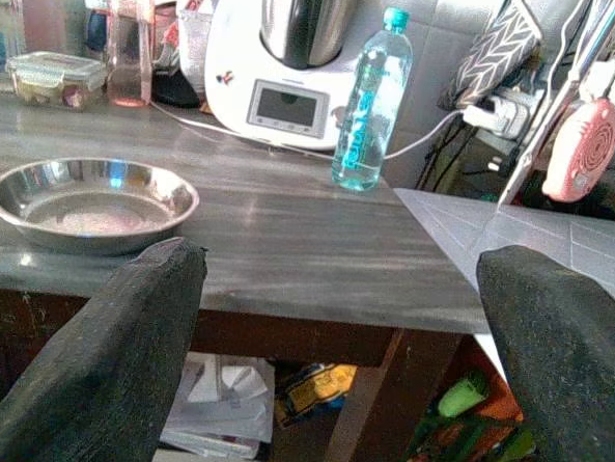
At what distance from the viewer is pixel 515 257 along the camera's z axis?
0.091m

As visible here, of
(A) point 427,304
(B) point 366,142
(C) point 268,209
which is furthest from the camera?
(B) point 366,142

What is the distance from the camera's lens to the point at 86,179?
387 millimetres

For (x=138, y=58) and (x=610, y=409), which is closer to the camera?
(x=610, y=409)

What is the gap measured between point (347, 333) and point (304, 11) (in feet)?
1.633

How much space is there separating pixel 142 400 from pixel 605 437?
0.234 feet

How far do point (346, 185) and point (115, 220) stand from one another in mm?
319

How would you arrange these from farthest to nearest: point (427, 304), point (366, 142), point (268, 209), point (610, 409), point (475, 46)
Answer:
point (475, 46) → point (366, 142) → point (268, 209) → point (427, 304) → point (610, 409)

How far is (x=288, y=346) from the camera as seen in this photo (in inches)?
14.28

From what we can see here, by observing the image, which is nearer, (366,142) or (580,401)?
(580,401)

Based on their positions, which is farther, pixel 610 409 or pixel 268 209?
pixel 268 209

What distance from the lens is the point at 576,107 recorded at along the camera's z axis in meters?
0.622

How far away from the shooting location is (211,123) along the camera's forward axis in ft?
2.387

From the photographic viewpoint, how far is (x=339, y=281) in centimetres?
36.5

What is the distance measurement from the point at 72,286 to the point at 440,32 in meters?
0.883

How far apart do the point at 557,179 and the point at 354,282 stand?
42.5cm

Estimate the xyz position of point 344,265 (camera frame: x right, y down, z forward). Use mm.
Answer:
(34, 32, 393)

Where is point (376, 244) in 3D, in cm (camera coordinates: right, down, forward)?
(7.3, 1.4, 44.9)

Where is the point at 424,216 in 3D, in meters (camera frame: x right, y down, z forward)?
(0.158, -0.020, 0.572)

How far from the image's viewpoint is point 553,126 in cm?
63.8

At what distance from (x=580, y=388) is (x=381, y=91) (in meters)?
0.501

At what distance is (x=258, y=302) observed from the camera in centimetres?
32.6

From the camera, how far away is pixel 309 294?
340mm
